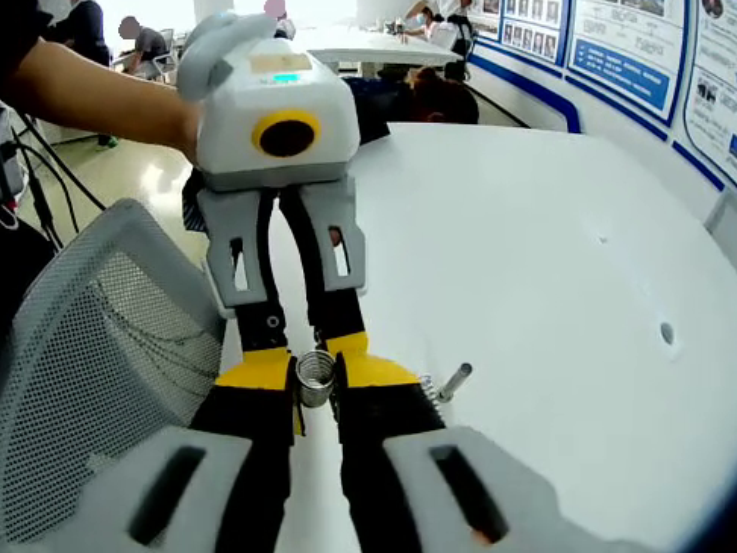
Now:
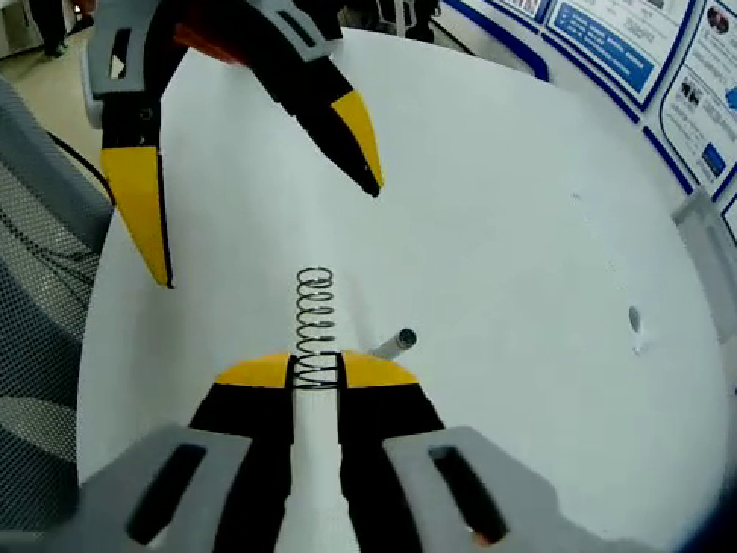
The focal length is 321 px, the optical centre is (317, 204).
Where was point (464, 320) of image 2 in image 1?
[511, 359]
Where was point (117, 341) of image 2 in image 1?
hidden
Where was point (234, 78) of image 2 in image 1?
hidden
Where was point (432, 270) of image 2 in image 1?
[483, 325]
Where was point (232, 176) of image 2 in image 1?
hidden
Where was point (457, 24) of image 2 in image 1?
[488, 85]
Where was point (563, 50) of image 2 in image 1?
[587, 88]
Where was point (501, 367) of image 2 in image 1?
[543, 391]
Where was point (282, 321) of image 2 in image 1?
hidden
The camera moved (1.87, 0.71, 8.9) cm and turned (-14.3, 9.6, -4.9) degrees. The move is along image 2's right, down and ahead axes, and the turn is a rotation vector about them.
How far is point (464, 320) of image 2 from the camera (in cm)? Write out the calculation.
In image 1: (511, 359)
Lens distortion: too large to triangulate
Depth by eye ≈ 23.0 cm
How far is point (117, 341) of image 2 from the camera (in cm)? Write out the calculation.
In image 1: hidden, so can't triangulate
Depth by eye ≈ 17.6 cm
